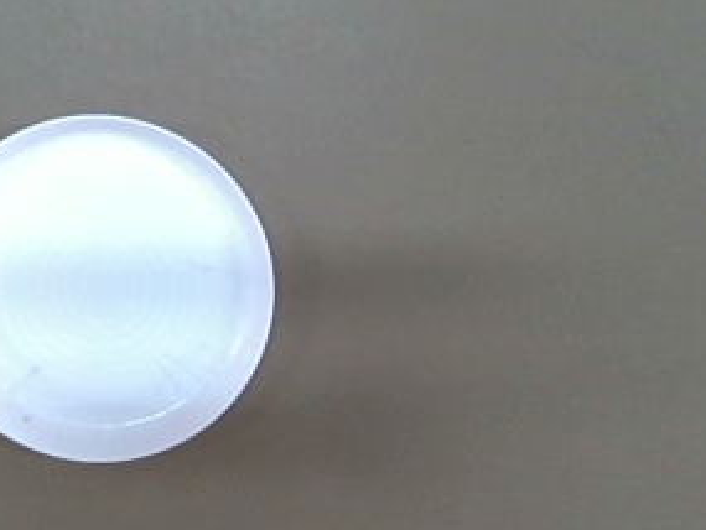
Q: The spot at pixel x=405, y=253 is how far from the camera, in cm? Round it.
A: 53 cm
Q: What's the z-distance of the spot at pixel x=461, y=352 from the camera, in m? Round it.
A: 0.54 m
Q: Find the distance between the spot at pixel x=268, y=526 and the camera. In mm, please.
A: 535 mm
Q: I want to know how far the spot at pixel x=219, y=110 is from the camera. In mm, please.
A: 501 mm
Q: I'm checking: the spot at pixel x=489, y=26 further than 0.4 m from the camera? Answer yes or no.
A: yes
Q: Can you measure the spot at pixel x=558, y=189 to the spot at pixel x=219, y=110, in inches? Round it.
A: 7 in
